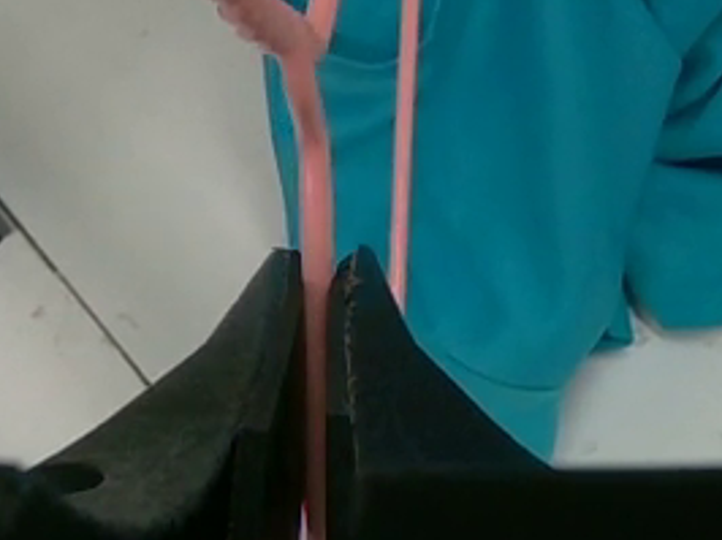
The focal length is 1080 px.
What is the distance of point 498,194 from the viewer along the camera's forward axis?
0.375m

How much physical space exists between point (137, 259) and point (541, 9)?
267 mm

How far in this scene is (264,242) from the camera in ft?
1.655

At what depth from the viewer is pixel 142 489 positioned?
7.0cm

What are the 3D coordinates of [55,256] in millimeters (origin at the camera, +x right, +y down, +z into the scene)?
(-155, -7, 548)

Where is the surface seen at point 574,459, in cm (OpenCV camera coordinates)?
(8.3, 7.3, 43.0)

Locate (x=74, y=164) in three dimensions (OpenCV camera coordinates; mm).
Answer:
(-149, -56, 558)

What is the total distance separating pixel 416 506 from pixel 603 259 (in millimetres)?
360

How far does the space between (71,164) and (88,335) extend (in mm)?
94

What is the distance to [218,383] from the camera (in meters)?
0.097

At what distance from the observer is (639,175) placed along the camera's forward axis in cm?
38.6

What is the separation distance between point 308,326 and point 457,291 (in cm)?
27.9

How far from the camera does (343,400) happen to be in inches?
3.67

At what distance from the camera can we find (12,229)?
56.1 centimetres

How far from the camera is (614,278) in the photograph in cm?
39.3

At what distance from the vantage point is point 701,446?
0.413 meters
